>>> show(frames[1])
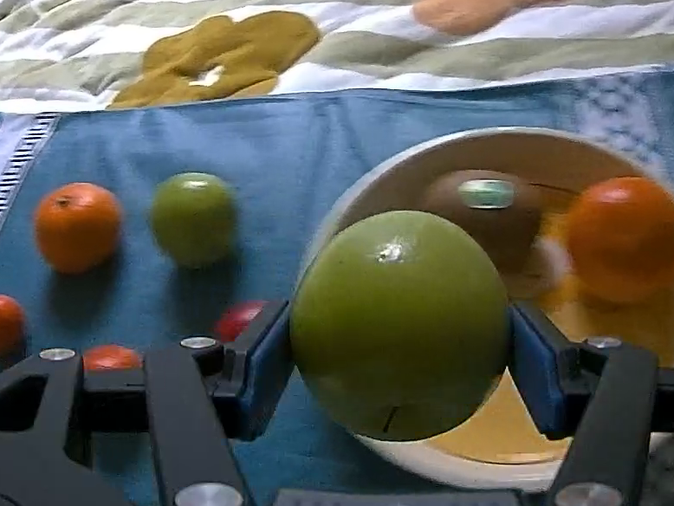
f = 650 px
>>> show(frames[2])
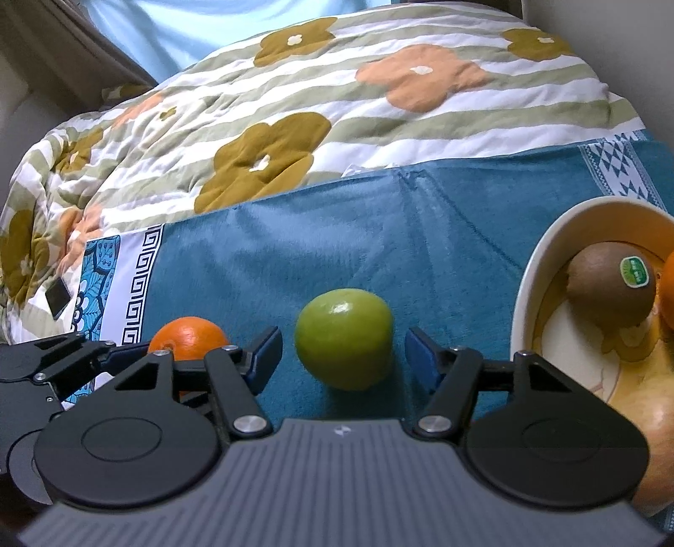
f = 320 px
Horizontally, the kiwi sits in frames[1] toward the right.
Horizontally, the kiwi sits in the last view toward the right.
